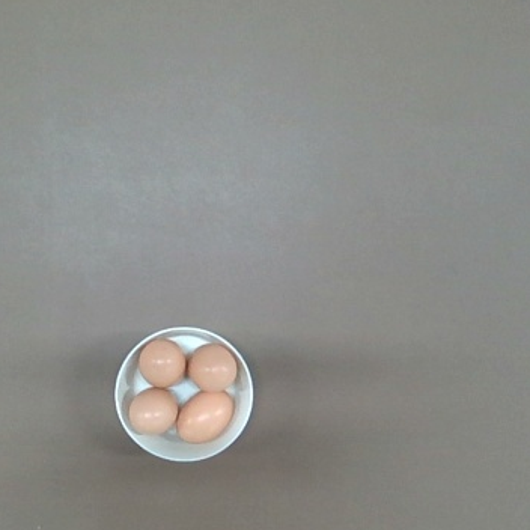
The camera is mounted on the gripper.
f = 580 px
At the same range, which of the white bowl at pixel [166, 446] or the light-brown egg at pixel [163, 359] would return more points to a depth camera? the white bowl
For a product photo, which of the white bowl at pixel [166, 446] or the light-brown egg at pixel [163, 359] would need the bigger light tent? the white bowl
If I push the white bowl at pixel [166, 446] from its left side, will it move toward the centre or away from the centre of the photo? toward the centre
